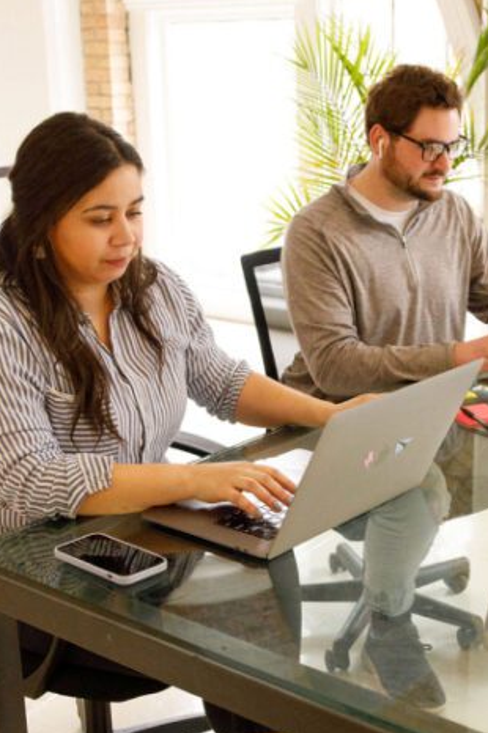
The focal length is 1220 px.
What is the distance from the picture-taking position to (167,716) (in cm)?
264

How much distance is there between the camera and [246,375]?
2.26m

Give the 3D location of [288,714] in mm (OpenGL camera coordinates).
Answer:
(48, -372, -1299)

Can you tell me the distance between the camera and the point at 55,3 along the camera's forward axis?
265 inches

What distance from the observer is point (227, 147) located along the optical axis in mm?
6620

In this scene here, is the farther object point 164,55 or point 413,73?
point 164,55

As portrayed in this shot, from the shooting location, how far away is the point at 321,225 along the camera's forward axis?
272 centimetres

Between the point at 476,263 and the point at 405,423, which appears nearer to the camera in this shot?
the point at 405,423

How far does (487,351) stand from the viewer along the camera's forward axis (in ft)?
7.67

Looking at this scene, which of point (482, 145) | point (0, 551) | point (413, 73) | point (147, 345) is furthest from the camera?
point (482, 145)

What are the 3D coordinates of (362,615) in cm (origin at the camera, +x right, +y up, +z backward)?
(14, -29, -143)

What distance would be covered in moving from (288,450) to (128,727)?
2.59 ft

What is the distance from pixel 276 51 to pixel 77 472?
4.83m

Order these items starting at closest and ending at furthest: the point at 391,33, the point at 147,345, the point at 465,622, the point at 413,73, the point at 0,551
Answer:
the point at 465,622
the point at 0,551
the point at 147,345
the point at 413,73
the point at 391,33

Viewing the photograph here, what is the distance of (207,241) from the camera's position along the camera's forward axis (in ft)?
22.5

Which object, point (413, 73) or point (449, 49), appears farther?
point (449, 49)

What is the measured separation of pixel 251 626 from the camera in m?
1.42

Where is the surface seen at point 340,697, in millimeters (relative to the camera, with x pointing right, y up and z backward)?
(100, -343, -1257)

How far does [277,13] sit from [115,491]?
4802 mm

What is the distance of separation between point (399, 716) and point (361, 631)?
18cm

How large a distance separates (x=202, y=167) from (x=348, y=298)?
4.17m

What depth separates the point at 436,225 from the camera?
112 inches

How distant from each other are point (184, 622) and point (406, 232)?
1552 mm
